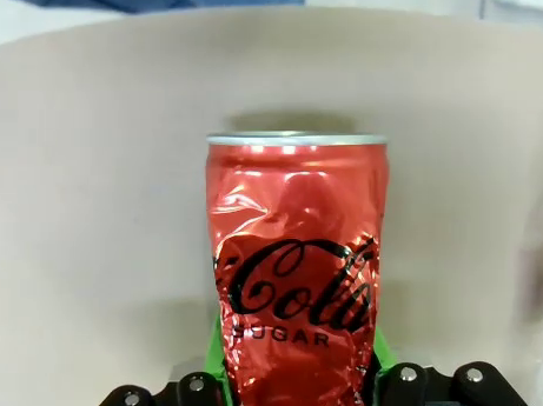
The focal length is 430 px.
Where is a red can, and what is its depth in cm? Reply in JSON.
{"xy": [296, 198], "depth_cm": 10.0}
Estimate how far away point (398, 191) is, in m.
0.143
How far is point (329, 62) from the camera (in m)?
0.132
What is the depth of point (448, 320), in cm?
15.7
